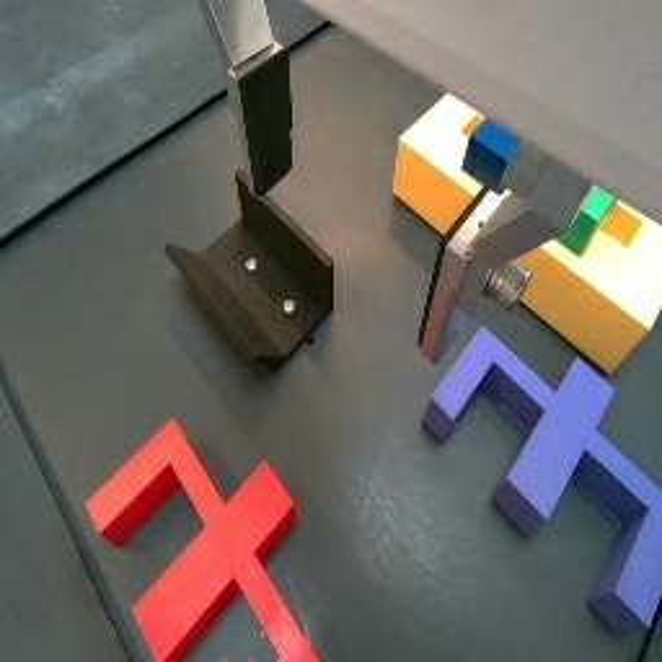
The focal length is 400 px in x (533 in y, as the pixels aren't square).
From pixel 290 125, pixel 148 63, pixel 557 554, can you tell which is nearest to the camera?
pixel 290 125

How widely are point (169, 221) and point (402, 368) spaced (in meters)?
0.26

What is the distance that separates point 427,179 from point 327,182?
0.359 ft

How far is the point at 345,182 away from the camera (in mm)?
429

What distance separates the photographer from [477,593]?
0.26m

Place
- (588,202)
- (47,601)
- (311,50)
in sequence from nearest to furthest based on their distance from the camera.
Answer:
(47,601) → (588,202) → (311,50)

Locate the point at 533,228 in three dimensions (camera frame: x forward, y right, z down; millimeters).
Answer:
(94, 50, -18)

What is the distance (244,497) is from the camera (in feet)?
0.85

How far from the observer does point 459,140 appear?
37.4 cm

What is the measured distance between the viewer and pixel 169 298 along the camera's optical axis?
0.36 metres

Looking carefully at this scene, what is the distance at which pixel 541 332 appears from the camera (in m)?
0.35

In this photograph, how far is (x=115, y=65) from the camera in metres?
0.43

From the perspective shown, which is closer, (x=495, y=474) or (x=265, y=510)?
(x=265, y=510)

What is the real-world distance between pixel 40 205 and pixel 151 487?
27.4 cm

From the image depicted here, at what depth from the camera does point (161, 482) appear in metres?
0.27

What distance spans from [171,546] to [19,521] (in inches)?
3.81

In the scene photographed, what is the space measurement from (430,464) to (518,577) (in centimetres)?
7.8

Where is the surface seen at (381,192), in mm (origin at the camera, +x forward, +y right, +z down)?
(423, 60, -108)

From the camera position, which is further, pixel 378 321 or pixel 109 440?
pixel 378 321

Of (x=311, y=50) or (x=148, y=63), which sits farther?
(x=311, y=50)

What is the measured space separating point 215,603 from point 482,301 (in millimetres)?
280

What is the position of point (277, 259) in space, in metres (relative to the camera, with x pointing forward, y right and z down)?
(0.375, -0.042, -0.049)

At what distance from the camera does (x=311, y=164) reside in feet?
1.45
